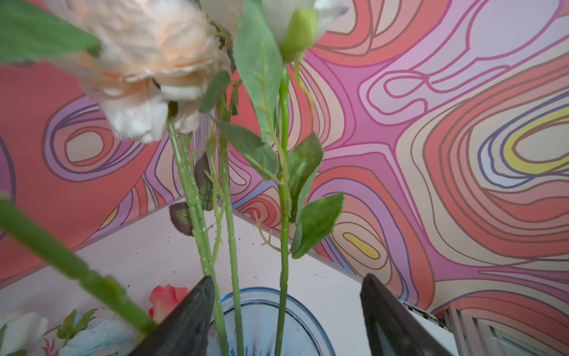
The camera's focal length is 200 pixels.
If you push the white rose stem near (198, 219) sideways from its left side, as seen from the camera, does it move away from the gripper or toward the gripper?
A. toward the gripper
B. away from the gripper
A

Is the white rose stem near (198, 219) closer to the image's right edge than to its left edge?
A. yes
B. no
B

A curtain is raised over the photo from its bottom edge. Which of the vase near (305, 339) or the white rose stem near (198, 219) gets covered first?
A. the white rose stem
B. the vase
B

